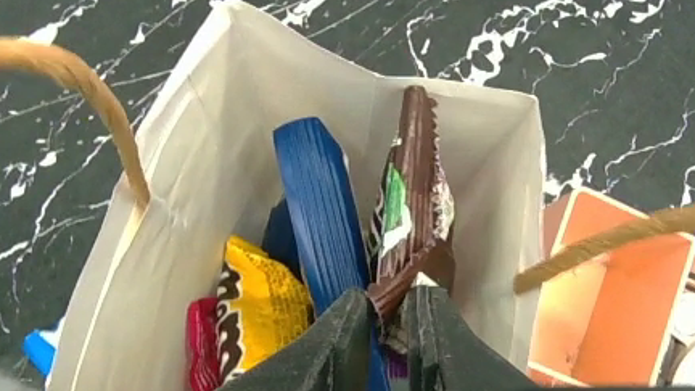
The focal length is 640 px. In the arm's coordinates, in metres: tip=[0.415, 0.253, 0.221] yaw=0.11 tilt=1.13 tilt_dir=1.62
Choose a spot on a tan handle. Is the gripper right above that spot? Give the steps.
Tan handle: at (568, 256)
Spot straight below the gripper: (388, 299)
Offset right in the image ≈ 0.038 m
Offset up in the image ≈ 0.008 m
Image right, in the arm's axes = (cos(yaw), sin(yaw)) = (cos(0.11), sin(0.11)) = (0.994, 0.110)
Image up, in the arm's axes = (-sin(yaw), cos(yaw)) = (-0.110, 0.994)
Move = offset right × image right + offset up × image up = 0.038 × (0.994, 0.110) + 0.008 × (-0.110, 0.994) = (0.037, 0.012) m
Target = tip + move = (0.415, 0.253) + (0.037, 0.012) = (0.452, 0.265) m
Length of the move = √(0.037² + 0.012²) = 0.039 m
Lined up (within 0.02 m)? 0.039 ≥ 0.02, so no
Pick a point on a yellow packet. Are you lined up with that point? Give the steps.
Yellow packet: at (264, 309)
Spot straight below the gripper: (388, 299)
Offset right in the image ≈ -0.037 m
Offset up in the image ≈ 0.007 m
Image right, in the arm's axes = (cos(yaw), sin(yaw)) = (cos(0.11), sin(0.11)) = (0.994, 0.110)
Image up, in the arm's axes = (-sin(yaw), cos(yaw)) = (-0.110, 0.994)
Move = offset right × image right + offset up × image up = -0.037 × (0.994, 0.110) + 0.007 × (-0.110, 0.994) = (-0.038, 0.003) m
Target = tip + move = (0.415, 0.253) + (-0.038, 0.003) = (0.377, 0.256) m
Length of the move = √((-0.038)² + 0.003²) = 0.038 m
Lined up (within 0.02 m)? 0.038 ≥ 0.02, so no
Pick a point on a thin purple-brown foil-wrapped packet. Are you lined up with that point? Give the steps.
Thin purple-brown foil-wrapped packet: at (411, 232)
Spot straight below the gripper: (388, 299)
Offset right in the image ≈ 0.005 m
Offset up in the image ≈ 0.016 m
Image right, in the arm's axes = (cos(yaw), sin(yaw)) = (cos(0.11), sin(0.11)) = (0.994, 0.110)
Image up, in the arm's axes = (-sin(yaw), cos(yaw)) = (-0.110, 0.994)
Move = offset right × image right + offset up × image up = 0.005 × (0.994, 0.110) + 0.016 × (-0.110, 0.994) = (0.003, 0.016) m
Target = tip + move = (0.415, 0.253) + (0.003, 0.016) = (0.418, 0.269) m
Length of the move = √(0.003² + 0.016²) = 0.016 m
Lined up (within 0.02 m)? 0.016 < 0.02, so yes
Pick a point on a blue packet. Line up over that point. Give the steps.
Blue packet: at (314, 172)
Spot straight below the gripper: (388, 299)
Offset right in the image ≈ -0.019 m
Offset up in the image ≈ 0.038 m
Image right, in the arm's axes = (cos(yaw), sin(yaw)) = (cos(0.11), sin(0.11)) = (0.994, 0.110)
Image up, in the arm's axes = (-sin(yaw), cos(yaw)) = (-0.110, 0.994)
Move = offset right × image right + offset up × image up = -0.019 × (0.994, 0.110) + 0.038 × (-0.110, 0.994) = (-0.023, 0.036) m
Target = tip + move = (0.415, 0.253) + (-0.023, 0.036) = (0.392, 0.289) m
Length of the move = √((-0.023)² + 0.036²) = 0.043 m
Lined up already (within 0.02 m)? 0.043 ≥ 0.02, so no
